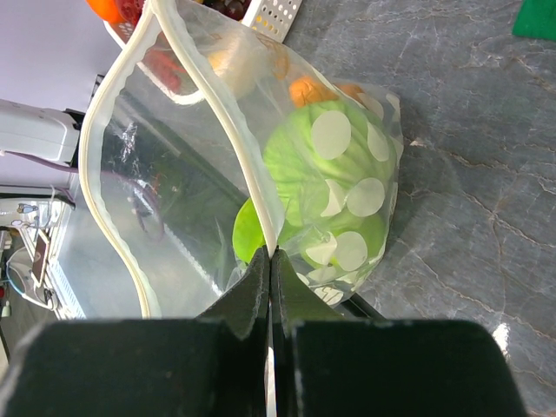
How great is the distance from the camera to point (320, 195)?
0.21 metres

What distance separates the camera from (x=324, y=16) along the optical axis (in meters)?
0.39

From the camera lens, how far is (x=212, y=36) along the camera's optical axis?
151 millimetres

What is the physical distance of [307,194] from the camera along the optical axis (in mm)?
199

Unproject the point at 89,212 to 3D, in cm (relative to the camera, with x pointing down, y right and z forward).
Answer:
(0.7, -42.0, 75.6)

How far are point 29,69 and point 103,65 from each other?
140 mm

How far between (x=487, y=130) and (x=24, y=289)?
4.914 ft

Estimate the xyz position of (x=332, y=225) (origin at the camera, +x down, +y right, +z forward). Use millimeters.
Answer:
(11, 37, 224)

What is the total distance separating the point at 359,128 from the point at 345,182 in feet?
0.13

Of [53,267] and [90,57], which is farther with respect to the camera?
[53,267]

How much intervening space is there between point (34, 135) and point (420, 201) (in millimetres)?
465

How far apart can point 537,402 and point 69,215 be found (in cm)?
91.0

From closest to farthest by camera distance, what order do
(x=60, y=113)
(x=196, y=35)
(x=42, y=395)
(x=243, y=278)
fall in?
(x=42, y=395)
(x=243, y=278)
(x=196, y=35)
(x=60, y=113)

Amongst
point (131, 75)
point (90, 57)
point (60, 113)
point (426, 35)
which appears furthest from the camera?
point (90, 57)

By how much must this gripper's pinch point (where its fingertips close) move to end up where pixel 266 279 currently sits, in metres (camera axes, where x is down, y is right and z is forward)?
(0.001, -0.001, -0.041)

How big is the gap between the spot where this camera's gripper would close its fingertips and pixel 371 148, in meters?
0.13

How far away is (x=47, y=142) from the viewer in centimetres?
43.7

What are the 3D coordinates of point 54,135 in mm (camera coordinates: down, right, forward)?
(-96, -290, 439)

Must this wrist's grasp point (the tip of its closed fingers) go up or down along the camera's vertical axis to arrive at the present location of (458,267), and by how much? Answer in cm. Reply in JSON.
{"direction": "down", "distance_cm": 3.1}

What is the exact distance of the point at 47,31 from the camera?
2.080ft

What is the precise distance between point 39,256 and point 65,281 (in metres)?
0.18

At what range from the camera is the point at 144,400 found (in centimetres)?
2.9

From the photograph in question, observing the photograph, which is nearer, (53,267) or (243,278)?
(243,278)

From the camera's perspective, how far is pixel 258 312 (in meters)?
0.08

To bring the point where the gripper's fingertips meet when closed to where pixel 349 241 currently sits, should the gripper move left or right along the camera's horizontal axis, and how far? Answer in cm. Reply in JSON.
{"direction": "right", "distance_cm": 5.4}

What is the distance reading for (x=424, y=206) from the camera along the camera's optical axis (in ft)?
1.04

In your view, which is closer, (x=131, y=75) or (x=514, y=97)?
(x=131, y=75)
